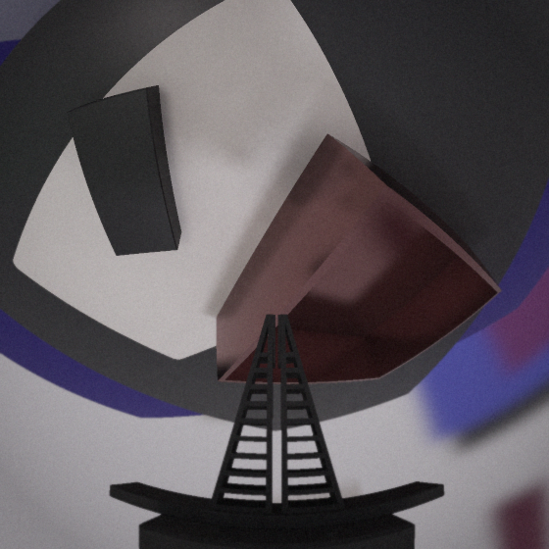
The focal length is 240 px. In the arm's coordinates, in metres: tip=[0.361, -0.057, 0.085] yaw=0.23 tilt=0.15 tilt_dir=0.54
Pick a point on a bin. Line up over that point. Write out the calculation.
Bin: pixel (364, 289)
Where the gripper would land: (257, 209)
Offset right in the picture ≈ 0.124 m
Offset up in the picture ≈ -0.120 m
Picture right, in the arm's axes = (cos(yaw), sin(yaw)) = (cos(0.23), sin(0.23)) = (0.974, 0.228)
Picture up, in the arm's axes = (-sin(yaw), cos(yaw)) = (-0.228, 0.974)
Move = offset right × picture right + offset up × picture up = 0.124 × (0.974, 0.228) + (-0.120) × (-0.228, 0.974) = (0.148, -0.089) m
Goal = tip + move = (0.361, -0.057) + (0.148, -0.089) = (0.509, -0.146) m
Length of the move = √(0.148² + (-0.089)²) = 0.173 m
Lined up before moving (within 0.02 m)? 0.173 ≥ 0.02, so no
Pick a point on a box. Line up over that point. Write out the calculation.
Box: pixel (128, 170)
Where the gripper would land: (257, 209)
Offset right in the picture ≈ -0.080 m
Offset up in the picture ≈ 0.058 m
Picture right, in the arm's axes = (cos(yaw), sin(yaw)) = (cos(0.23), sin(0.23)) = (0.974, 0.228)
Picture up, in the arm's axes = (-sin(yaw), cos(yaw)) = (-0.228, 0.974)
Move = offset right × picture right + offset up × picture up = -0.080 × (0.974, 0.228) + 0.058 × (-0.228, 0.974) = (-0.091, 0.038) m
Goal = tip + move = (0.361, -0.057) + (-0.091, 0.038) = (0.270, -0.019) m
Length of the move = √((-0.091)² + 0.038²) = 0.099 m
Lined up before moving (within 0.02 m)? 0.099 ≥ 0.02, so no
